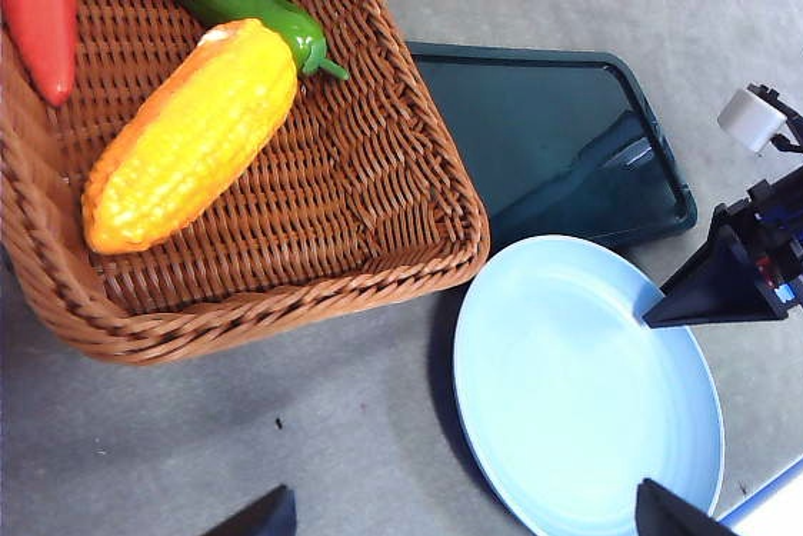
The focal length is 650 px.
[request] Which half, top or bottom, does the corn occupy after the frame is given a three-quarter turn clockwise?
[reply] bottom
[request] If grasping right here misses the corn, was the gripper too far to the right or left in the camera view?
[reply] right
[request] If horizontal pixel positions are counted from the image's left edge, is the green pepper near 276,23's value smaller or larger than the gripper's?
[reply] smaller
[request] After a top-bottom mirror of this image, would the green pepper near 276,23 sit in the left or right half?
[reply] left
